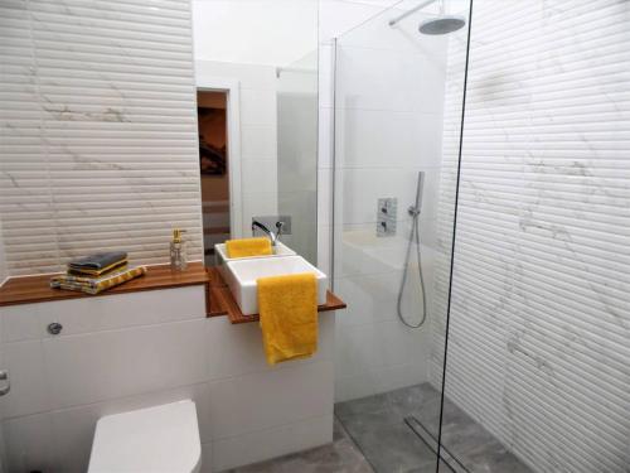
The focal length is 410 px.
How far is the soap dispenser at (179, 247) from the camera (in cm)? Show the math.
Opposite edges: (176, 228), (179, 270)
True size: about 18.8 cm
Apparent size = sqrt((179 - 176)^2 + (270 - 228)^2) = 42 px
Depth = focal length * true size / apparent size = 410 * 18.8 / 42 = 183.5 cm
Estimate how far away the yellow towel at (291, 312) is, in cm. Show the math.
Opposite edges: (287, 274), (287, 360)
True size: about 37.0 cm
Apparent size = 360 - 274 = 86 px
Depth = focal length * true size / apparent size = 410 * 37.0 / 86 = 176.4 cm
